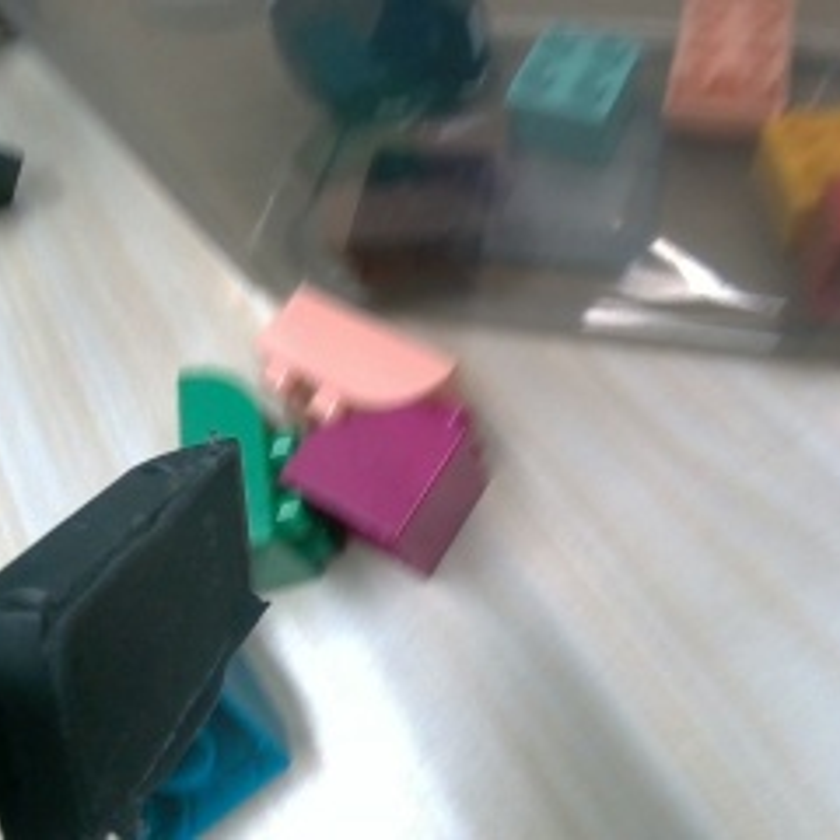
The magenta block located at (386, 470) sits 6.4 in from the camera.
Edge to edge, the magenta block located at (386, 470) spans 1.5 in.
